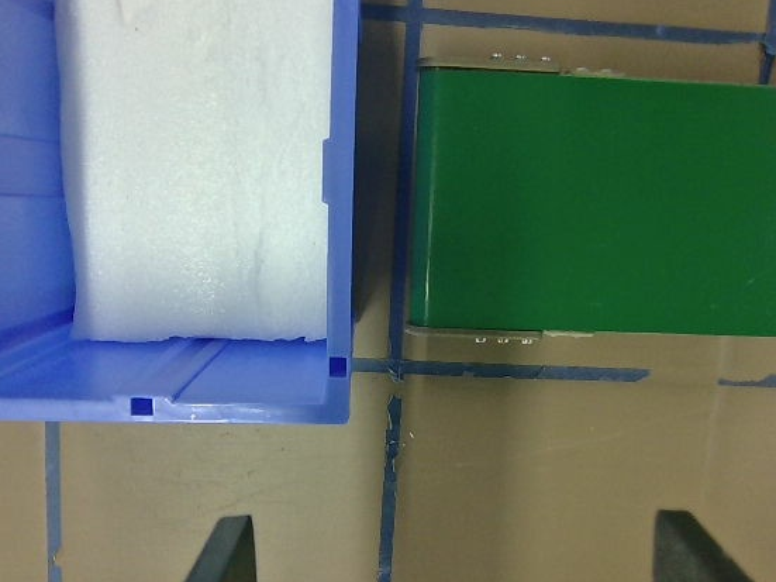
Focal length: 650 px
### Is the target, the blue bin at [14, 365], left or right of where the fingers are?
left

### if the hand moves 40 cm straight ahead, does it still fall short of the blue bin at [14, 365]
nope

